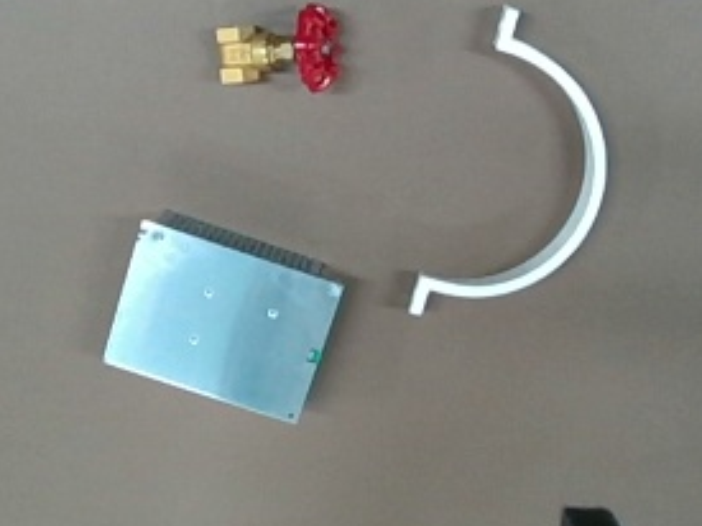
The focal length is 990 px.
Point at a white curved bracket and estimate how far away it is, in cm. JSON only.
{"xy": [501, 284], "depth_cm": 61.8}
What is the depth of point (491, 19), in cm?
60.7
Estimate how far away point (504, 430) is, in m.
0.66
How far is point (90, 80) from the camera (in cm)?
62.8
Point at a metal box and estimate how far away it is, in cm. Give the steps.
Location: (228, 315)
Edge pixels: (127, 283), (324, 347)
Apparent size = √((324 − 127)² + (347 − 283)²) = 207 px
Physical size ≈ 12.8 cm
Depth = focal length × physical size ÷ apparent size = 990 × 12.8 ÷ 207 = 61.2 cm
